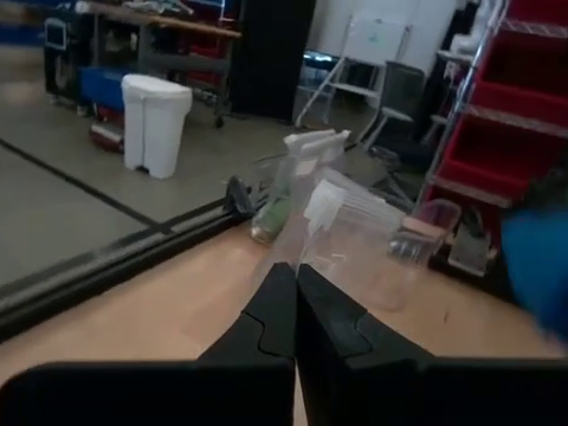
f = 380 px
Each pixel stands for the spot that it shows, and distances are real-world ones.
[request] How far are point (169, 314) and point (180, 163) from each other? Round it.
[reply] ~271 cm
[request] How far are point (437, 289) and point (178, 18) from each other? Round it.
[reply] ~365 cm
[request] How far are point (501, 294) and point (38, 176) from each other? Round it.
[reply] ~249 cm
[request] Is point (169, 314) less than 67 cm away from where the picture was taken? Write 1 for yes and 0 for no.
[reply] 1
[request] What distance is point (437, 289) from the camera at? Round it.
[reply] ~53 cm
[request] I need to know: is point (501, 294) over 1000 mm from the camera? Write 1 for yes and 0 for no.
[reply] 0
